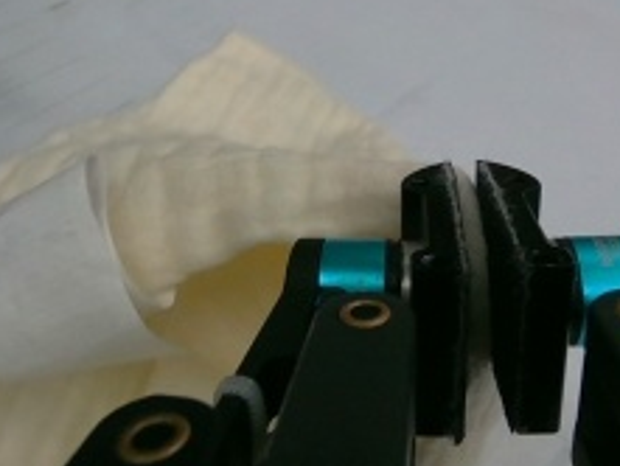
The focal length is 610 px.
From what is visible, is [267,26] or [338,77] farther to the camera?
[267,26]

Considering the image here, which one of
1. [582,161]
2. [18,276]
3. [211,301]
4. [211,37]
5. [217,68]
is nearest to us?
[18,276]

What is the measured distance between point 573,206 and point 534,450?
10.0cm

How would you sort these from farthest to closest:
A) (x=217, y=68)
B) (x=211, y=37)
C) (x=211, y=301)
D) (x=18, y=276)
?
(x=211, y=37)
(x=217, y=68)
(x=211, y=301)
(x=18, y=276)

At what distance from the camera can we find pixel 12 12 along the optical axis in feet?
0.994

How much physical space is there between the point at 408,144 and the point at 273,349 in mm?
191

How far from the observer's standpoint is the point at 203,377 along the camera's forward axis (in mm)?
191

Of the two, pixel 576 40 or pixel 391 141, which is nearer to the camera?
pixel 391 141

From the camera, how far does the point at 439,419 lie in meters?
0.084

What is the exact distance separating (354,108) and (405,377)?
0.713 feet

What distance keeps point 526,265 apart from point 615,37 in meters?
0.276

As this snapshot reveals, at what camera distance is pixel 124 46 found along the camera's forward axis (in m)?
0.289

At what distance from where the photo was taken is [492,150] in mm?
249

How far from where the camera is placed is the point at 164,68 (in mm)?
281

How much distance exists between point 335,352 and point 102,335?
113 millimetres

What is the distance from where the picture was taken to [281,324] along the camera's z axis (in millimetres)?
76

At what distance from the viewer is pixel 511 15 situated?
30.6cm

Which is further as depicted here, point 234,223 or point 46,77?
point 46,77

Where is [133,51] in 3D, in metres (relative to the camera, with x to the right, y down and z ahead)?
(-0.079, -0.083, 0.287)

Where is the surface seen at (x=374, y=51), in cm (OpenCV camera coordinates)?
(3.1, -8.7, 28.7)

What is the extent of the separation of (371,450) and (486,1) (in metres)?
0.311

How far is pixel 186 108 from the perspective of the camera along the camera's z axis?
0.259 m

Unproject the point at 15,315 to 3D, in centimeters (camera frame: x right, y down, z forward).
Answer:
(-6.6, 1.8, 15.1)
